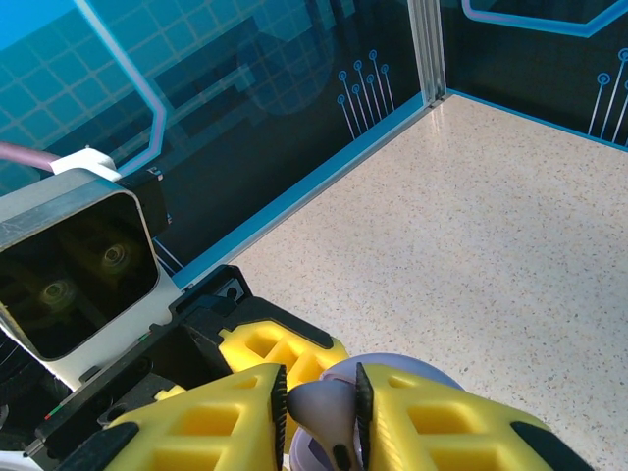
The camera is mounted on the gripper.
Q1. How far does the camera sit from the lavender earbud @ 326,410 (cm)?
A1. It's 8.5 centimetres away.

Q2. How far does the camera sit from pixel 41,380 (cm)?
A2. Close to 20.2 centimetres.

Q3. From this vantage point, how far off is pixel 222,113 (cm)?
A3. 62.6 centimetres, roughly.

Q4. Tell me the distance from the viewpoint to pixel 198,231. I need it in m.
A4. About 0.717 metres.

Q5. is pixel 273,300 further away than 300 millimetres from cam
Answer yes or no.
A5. yes

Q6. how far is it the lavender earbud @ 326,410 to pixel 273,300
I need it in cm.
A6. Close to 52.3 centimetres.

